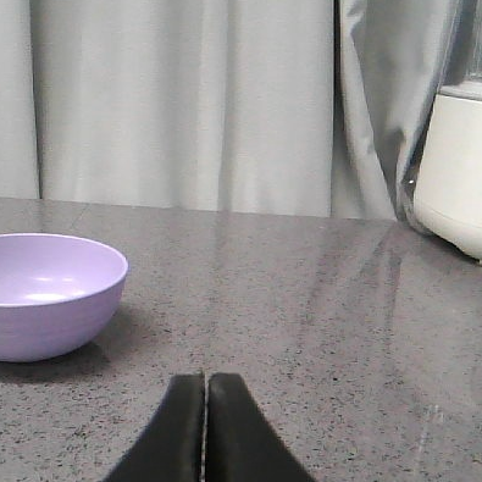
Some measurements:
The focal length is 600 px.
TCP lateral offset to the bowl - Left by 5 inches.
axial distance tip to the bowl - 13 inches.
